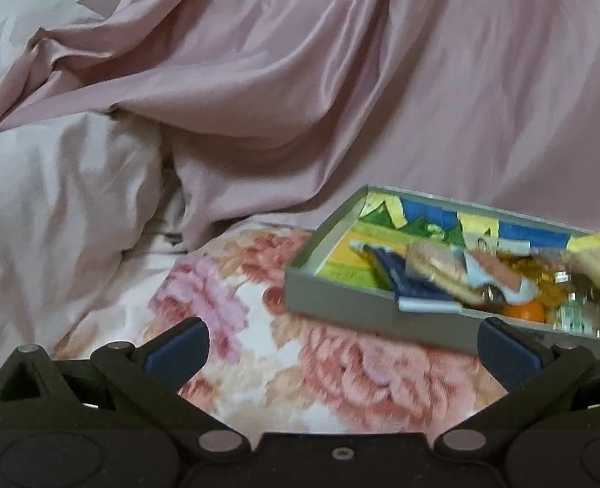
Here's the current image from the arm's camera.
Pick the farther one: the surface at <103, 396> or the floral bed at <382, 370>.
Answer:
Probably the floral bed at <382, 370>.
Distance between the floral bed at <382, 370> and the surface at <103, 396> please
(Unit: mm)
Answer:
My estimate is 258 millimetres.
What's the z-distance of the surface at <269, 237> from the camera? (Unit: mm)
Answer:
That's 421 millimetres.
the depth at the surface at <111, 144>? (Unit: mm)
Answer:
Close to 348 millimetres.
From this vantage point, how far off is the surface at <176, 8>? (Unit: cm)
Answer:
Estimated at 46.0 centimetres.
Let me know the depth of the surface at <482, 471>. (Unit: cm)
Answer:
Approximately 5.1 centimetres.
